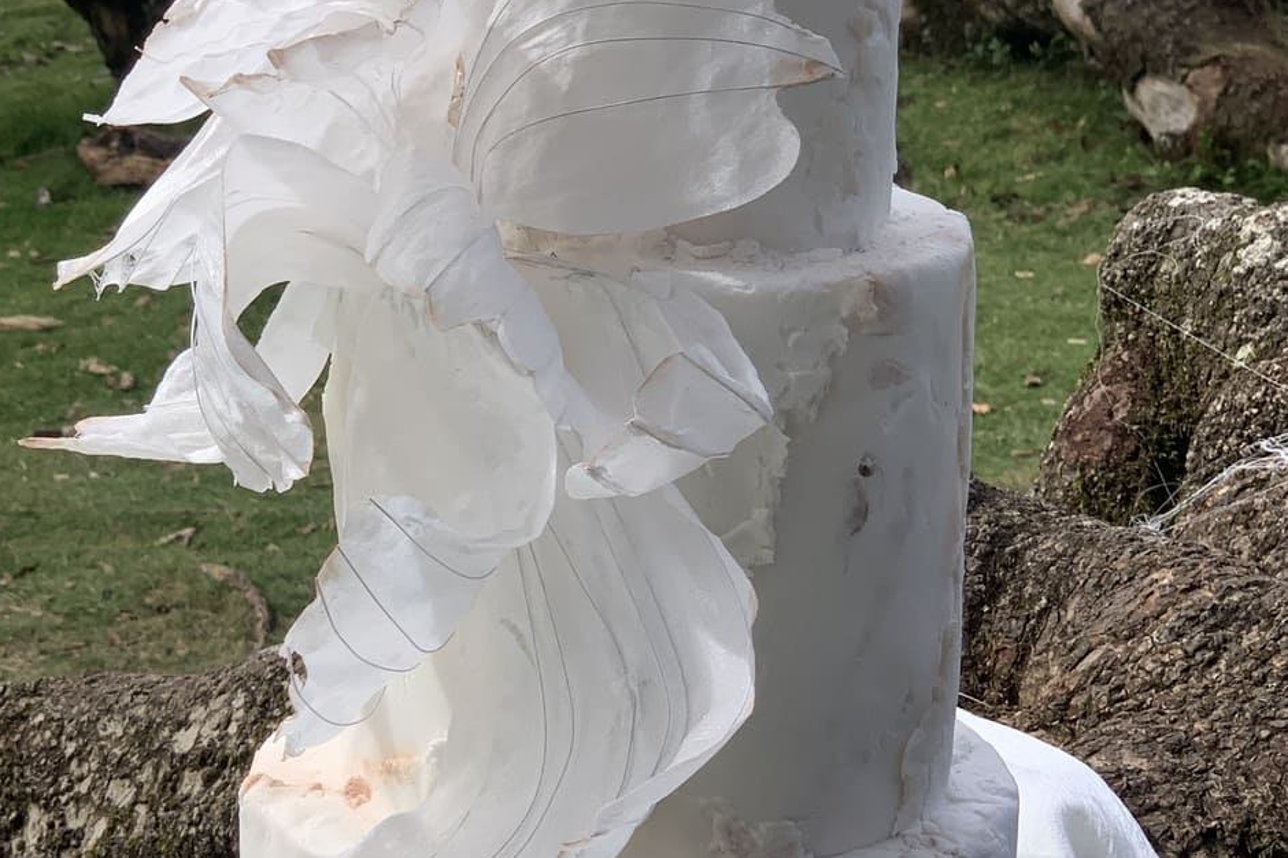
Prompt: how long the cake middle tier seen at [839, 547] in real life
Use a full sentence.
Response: The estimated length of the cake middle tier seen at [839, 547] is 19.3 centimeters.

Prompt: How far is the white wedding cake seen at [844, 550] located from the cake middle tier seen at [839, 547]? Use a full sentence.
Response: Measured point to point, the white wedding cake seen at [844, 550] and the cake middle tier seen at [839, 547] are 0.2 centimeters apart.

